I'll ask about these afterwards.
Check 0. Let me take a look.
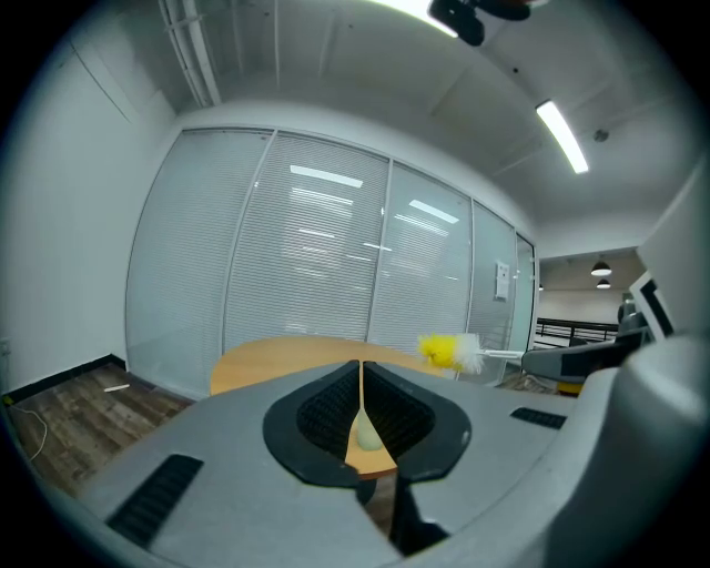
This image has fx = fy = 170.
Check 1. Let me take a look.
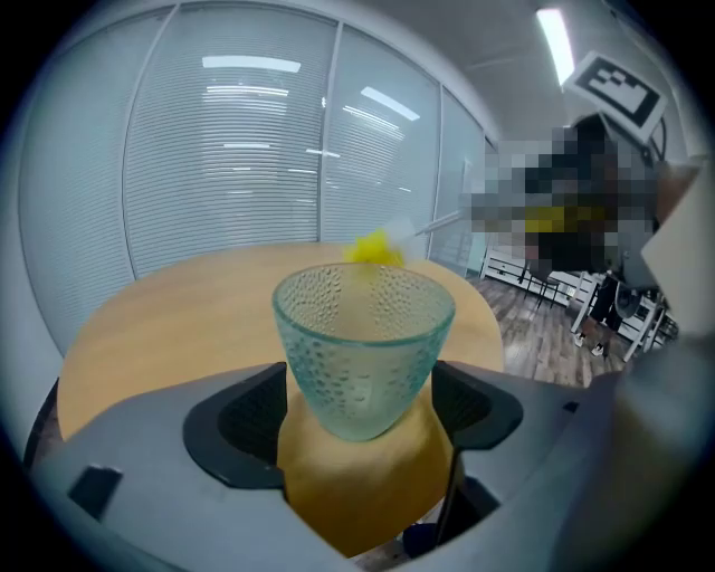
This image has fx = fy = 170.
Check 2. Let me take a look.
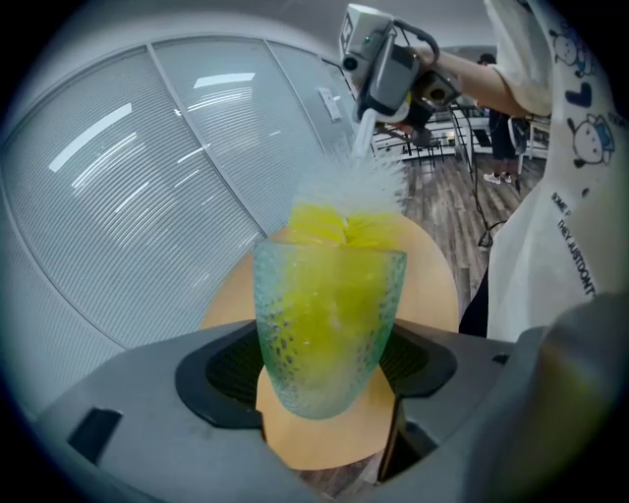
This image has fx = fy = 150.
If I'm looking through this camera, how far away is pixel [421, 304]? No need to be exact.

26 cm

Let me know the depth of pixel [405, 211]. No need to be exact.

154 cm

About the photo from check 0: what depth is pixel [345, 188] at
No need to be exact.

121 cm

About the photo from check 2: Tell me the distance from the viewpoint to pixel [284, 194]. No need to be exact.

104 cm

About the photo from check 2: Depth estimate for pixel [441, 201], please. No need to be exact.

137 cm

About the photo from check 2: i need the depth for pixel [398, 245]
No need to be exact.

39 cm

